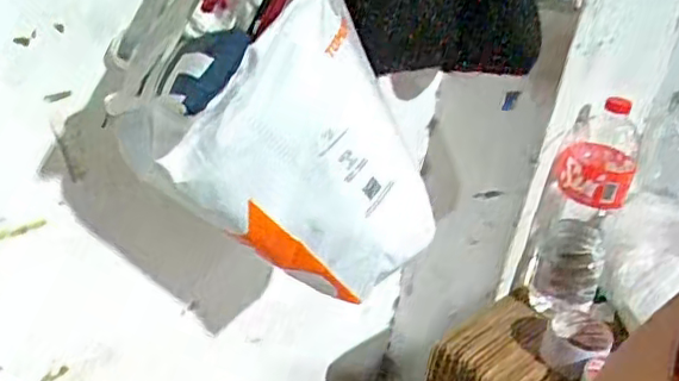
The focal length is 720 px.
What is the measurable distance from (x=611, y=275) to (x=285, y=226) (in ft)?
1.725

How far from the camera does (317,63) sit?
1.958 feet

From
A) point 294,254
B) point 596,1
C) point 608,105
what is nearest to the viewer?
point 294,254

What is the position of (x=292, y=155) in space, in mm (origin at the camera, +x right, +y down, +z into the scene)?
(-41, -30, 620)

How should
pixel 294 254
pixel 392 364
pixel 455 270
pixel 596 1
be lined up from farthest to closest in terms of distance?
pixel 392 364
pixel 455 270
pixel 596 1
pixel 294 254

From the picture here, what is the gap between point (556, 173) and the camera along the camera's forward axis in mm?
931

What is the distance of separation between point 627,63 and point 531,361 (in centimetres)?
40.9

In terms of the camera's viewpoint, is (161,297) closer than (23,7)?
No

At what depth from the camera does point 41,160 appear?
65.2 centimetres

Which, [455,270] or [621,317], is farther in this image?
[455,270]

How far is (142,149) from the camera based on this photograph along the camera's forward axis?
0.619m

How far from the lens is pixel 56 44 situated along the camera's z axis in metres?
0.616

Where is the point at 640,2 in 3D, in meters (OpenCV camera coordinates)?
(0.367, -0.229, 0.873)

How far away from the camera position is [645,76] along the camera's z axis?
3.326ft

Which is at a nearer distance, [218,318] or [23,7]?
[23,7]

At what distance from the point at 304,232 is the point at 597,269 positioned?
502 millimetres

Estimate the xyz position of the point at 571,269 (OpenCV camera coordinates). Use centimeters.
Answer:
(31.9, 10.9, 98.6)

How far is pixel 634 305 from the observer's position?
2.996ft

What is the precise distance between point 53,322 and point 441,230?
511 mm

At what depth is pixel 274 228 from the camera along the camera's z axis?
654 mm

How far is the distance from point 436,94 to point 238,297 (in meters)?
0.370

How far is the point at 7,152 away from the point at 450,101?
56.6 cm

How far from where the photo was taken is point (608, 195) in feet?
2.970
